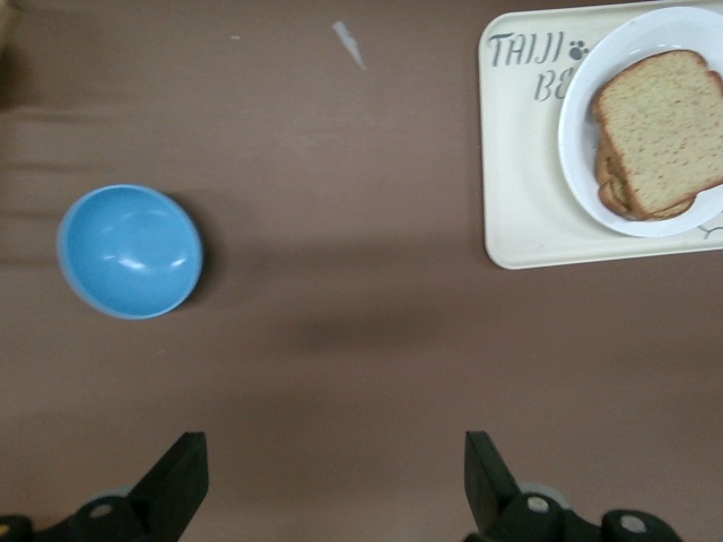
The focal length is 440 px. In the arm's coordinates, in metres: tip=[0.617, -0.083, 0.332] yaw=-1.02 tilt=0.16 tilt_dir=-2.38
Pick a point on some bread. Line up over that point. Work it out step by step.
Bread: at (659, 112)
Where the gripper would land: (345, 258)
Error right in the picture: about 0.307 m
Error up in the picture: about 0.147 m
Picture right, in the arm's axes = (cos(yaw), sin(yaw)) = (cos(-1.02), sin(-1.02)) = (0.523, -0.852)
Picture up, in the arm's axes = (-sin(yaw), cos(yaw)) = (0.852, 0.523)
Move = error right * picture right + error up * picture up = 0.307 * (0.523, -0.852) + 0.147 * (0.852, 0.523) = (0.286, -0.185) m
Goal = tip + move = (0.617, -0.083) + (0.286, -0.185) = (0.903, -0.268) m
Distance to move = sqrt(0.286^2 + (-0.185)^2) = 0.341 m
Lined up before the move (within 0.02 m)? 0.341 >= 0.02, so no
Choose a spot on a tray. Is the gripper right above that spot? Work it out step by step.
Tray: at (538, 226)
Where the gripper would land: (345, 258)
Error right in the picture: about 0.219 m
Error up in the picture: about 0.031 m
Picture right, in the arm's axes = (cos(yaw), sin(yaw)) = (cos(-1.02), sin(-1.02)) = (0.523, -0.852)
Picture up, in the arm's axes = (-sin(yaw), cos(yaw)) = (0.852, 0.523)
Move = error right * picture right + error up * picture up = 0.219 * (0.523, -0.852) + 0.031 * (0.852, 0.523) = (0.141, -0.170) m
Goal = tip + move = (0.617, -0.083) + (0.141, -0.170) = (0.758, -0.253) m
Distance to move = sqrt(0.141^2 + (-0.170)^2) = 0.221 m
Lined up (within 0.02 m)? 0.221 >= 0.02, so no
